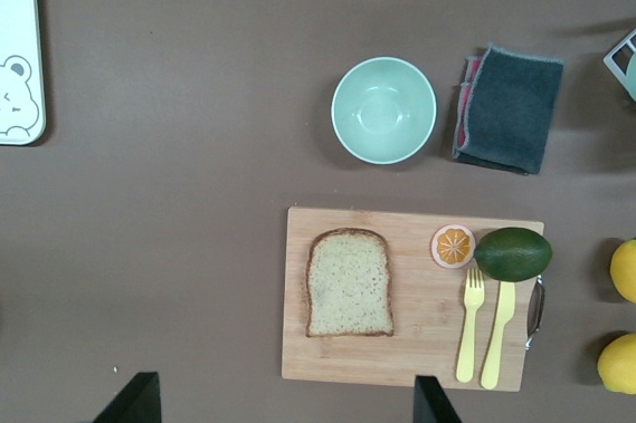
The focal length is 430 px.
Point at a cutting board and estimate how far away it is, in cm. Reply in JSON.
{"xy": [426, 290], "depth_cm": 57.1}
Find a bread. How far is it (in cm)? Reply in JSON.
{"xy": [347, 266], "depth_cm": 56.7}
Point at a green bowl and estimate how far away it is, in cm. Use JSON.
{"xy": [385, 98], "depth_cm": 52.8}
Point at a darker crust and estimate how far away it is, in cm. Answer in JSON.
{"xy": [352, 231], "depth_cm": 56.0}
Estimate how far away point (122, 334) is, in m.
0.605
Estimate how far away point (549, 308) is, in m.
0.581
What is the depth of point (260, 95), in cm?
54.9
